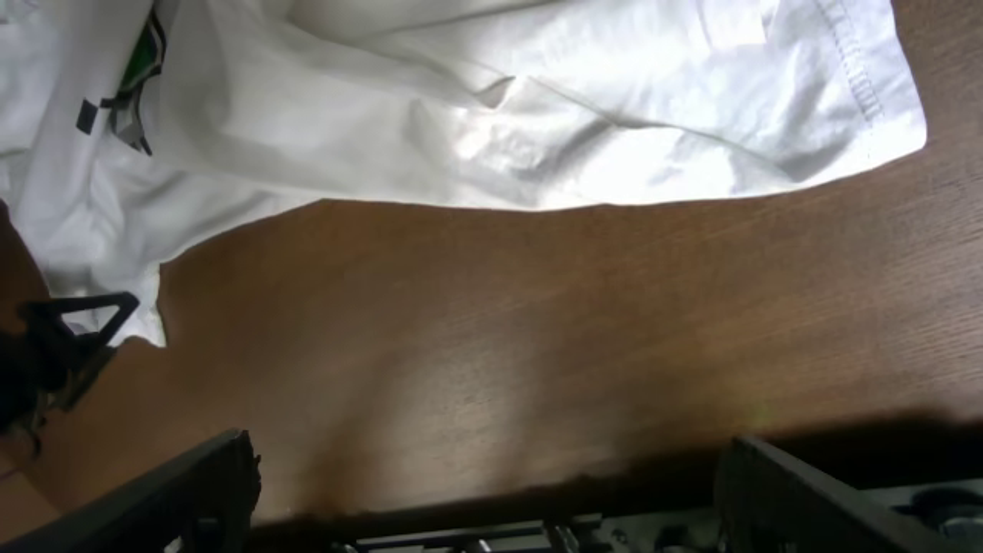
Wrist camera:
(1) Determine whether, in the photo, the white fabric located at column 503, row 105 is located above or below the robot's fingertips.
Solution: above
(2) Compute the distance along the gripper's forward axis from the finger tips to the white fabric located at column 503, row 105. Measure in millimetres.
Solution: approximately 192 millimetres
